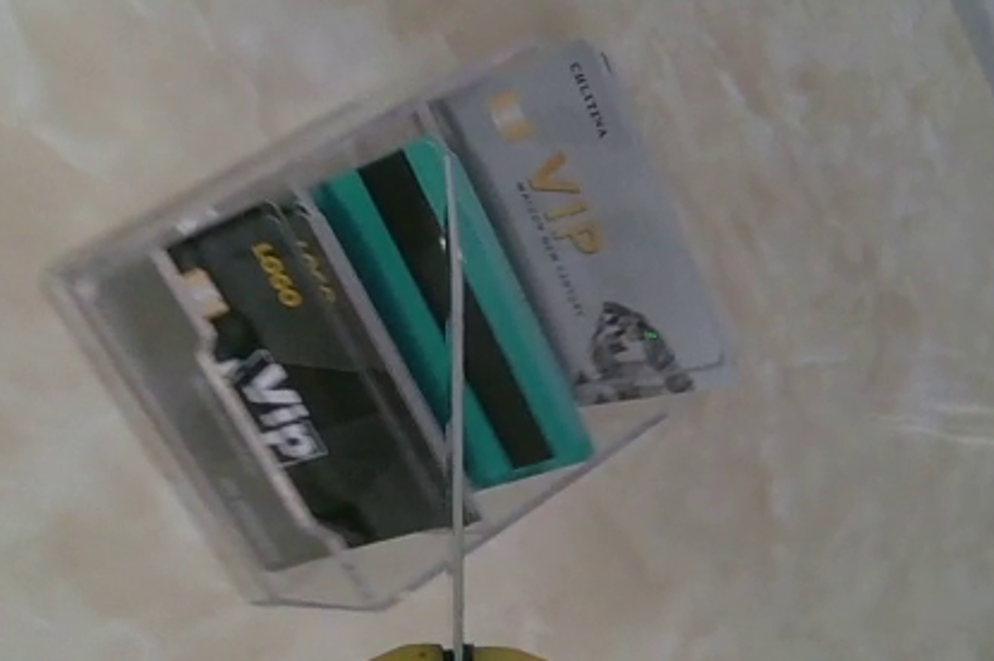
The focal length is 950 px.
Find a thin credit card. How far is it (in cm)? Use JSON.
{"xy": [298, 355], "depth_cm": 22.0}
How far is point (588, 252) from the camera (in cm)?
23.6
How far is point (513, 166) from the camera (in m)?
0.232
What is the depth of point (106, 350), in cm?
23.4
